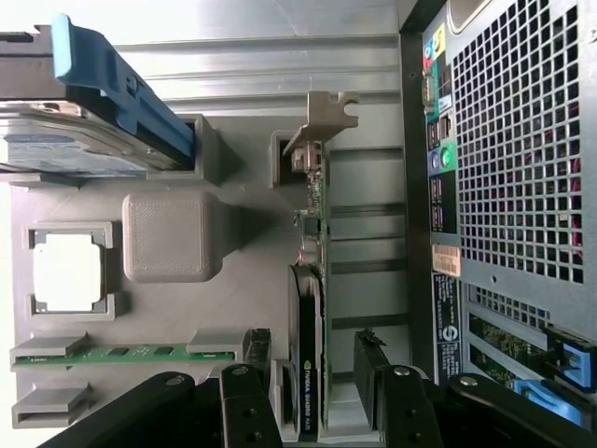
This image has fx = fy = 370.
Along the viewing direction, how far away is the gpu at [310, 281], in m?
0.182
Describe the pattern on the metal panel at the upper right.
Grid of small square holes
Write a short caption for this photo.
Robot gripper above computer parts
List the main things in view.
Graphics card, hard drive, CPU, memory module, computer case, grey holder, black gripper
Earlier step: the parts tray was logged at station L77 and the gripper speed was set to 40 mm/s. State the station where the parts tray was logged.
L77
